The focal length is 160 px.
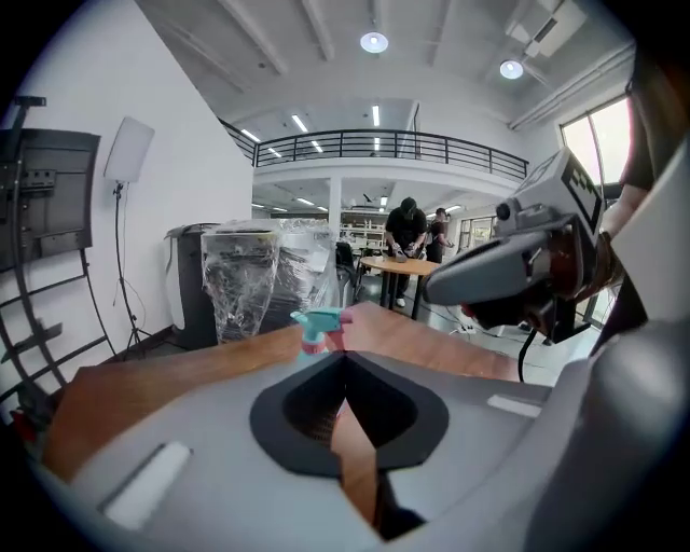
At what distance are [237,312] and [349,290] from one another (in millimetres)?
1169

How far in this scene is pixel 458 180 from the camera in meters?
3.04

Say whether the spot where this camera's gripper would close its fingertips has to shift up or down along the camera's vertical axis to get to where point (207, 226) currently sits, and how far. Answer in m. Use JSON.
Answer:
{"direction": "up", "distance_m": 0.353}

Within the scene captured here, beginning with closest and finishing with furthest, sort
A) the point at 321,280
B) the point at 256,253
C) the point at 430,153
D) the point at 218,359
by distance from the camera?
the point at 218,359 < the point at 256,253 < the point at 321,280 < the point at 430,153

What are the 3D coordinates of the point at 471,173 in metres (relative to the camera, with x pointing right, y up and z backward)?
(2.985, 2.333, -2.909)

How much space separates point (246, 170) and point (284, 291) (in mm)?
2289

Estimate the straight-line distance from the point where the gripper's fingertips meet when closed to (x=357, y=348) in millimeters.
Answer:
311

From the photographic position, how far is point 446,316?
2.03 metres

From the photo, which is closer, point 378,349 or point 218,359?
point 218,359

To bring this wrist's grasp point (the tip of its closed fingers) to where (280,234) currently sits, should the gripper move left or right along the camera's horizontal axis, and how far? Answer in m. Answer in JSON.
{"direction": "left", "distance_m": 0.213}

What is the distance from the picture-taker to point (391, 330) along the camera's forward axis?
1.552 feet

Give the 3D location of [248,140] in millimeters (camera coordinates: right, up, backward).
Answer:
(-2498, 3414, -3176)

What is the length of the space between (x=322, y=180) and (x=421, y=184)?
235.1 cm

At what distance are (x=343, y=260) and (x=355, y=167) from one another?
2.80 meters

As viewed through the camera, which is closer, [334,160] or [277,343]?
[277,343]

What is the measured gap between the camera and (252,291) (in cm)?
48.3

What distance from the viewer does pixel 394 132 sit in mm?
3060

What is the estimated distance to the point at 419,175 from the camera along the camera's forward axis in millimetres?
3162

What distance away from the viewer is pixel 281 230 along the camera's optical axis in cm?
51.6

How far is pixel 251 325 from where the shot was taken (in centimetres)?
53.7

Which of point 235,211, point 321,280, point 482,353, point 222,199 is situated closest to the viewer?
point 482,353

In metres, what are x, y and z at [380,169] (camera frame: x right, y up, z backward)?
(0.784, 2.280, -3.245)

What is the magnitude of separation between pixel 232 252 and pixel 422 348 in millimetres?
665

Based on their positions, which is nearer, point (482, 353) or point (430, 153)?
point (482, 353)

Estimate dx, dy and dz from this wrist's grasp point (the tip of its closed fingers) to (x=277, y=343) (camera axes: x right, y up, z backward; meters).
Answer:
(-0.177, -0.127, -0.264)

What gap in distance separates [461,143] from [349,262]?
4383 mm

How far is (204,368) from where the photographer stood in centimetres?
24.7
